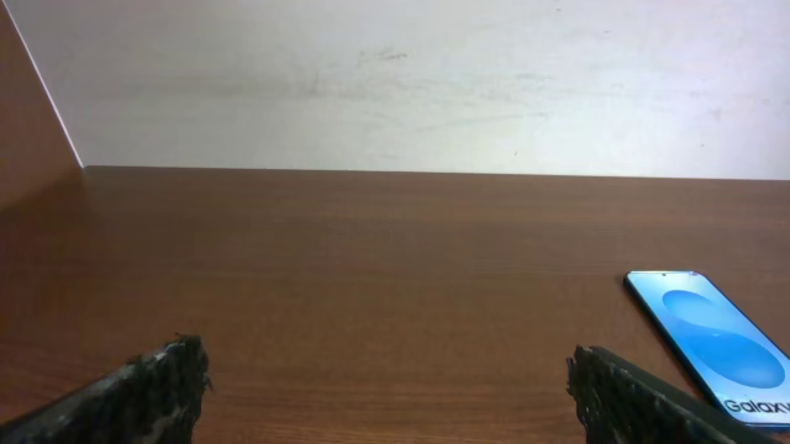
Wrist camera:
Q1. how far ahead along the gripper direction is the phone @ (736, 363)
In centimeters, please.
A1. 14.8 cm

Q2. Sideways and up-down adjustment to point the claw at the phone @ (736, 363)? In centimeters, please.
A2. Right: 25.3 cm, down: 15.1 cm

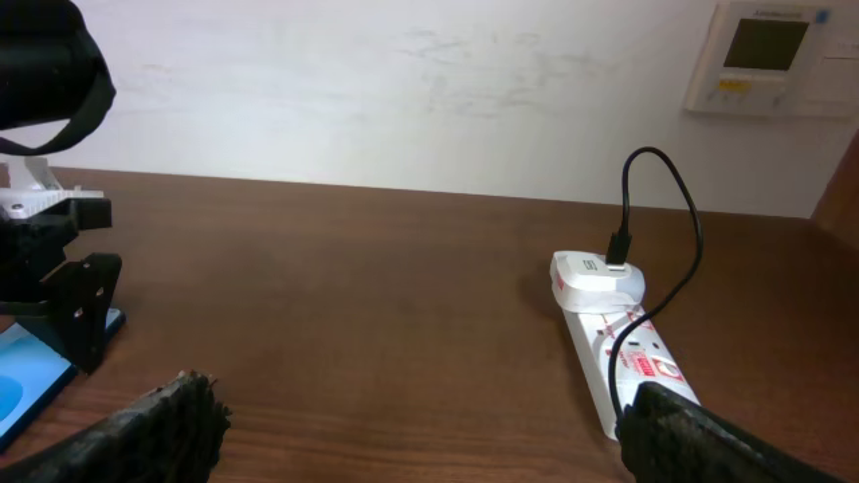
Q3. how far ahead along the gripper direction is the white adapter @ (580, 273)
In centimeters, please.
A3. 24.0 cm

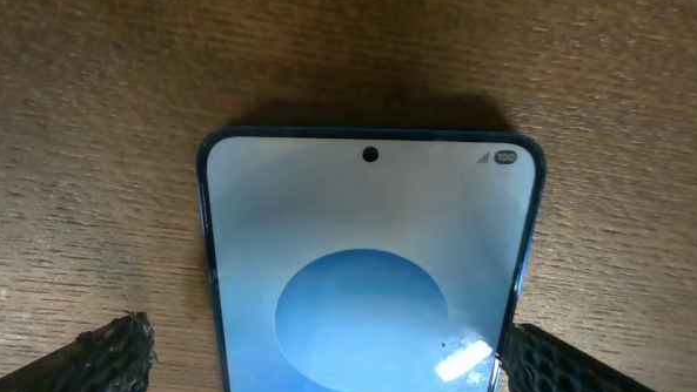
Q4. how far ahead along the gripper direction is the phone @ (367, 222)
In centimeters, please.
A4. 0.7 cm

